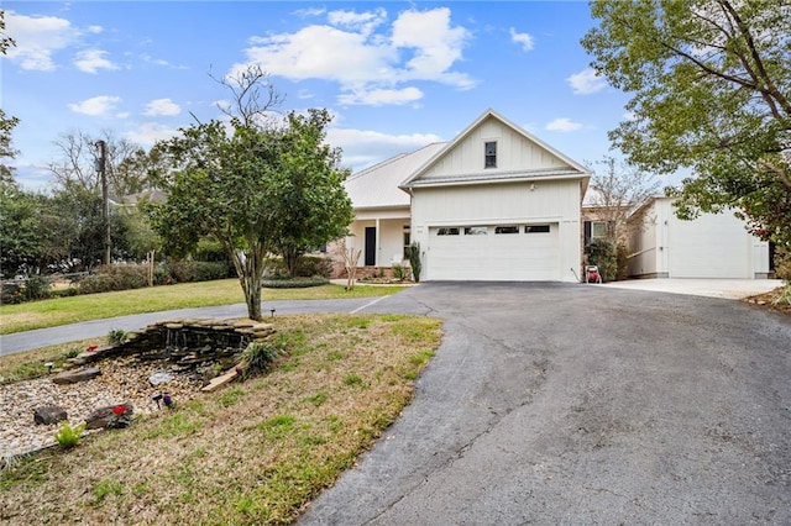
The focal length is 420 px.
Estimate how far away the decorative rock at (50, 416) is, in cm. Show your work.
Edge pixels: (33, 417), (67, 413)
True size ≈ 41.1 cm
Apparent size = √((67 - 33)² + (417 - 413)²) = 34 px
Distance = focal length × true size / apparent size = 420 × 41.1 / 34 = 507.7 cm
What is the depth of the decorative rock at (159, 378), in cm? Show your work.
Edge pixels: (148, 381), (172, 376)
True size ≈ 38.7 cm
Apparent size = √((172 - 148)² + (381 - 376)²) = 25 px
Distance = focal length × true size / apparent size = 420 × 38.7 / 25 = 650.2 cm
